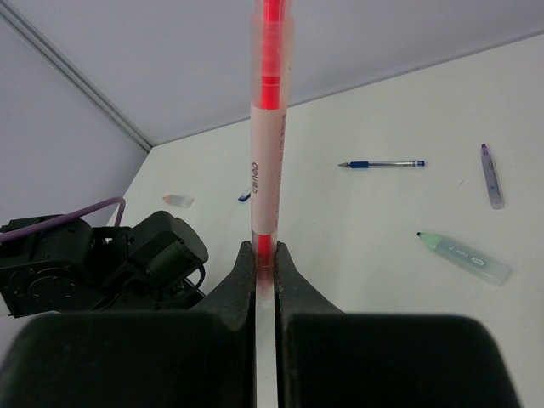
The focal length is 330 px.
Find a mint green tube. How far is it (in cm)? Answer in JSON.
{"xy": [473, 261], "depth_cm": 36.0}
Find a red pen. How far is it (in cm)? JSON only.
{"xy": [273, 20], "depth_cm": 7.4}
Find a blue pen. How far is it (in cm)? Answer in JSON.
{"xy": [416, 163], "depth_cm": 48.1}
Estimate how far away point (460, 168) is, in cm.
44.6
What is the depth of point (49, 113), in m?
0.82
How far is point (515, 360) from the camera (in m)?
0.30
